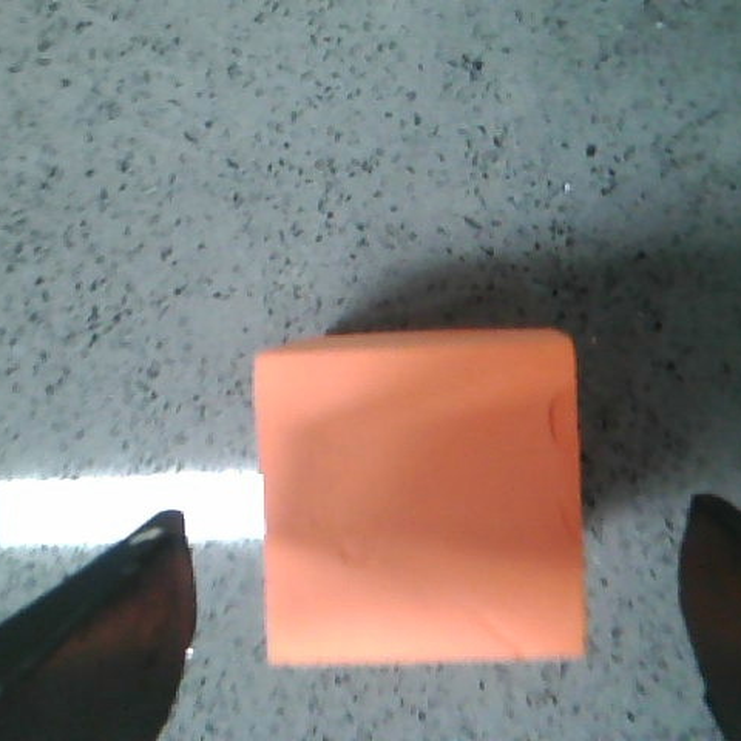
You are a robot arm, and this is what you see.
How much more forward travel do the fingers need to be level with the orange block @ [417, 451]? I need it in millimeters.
32

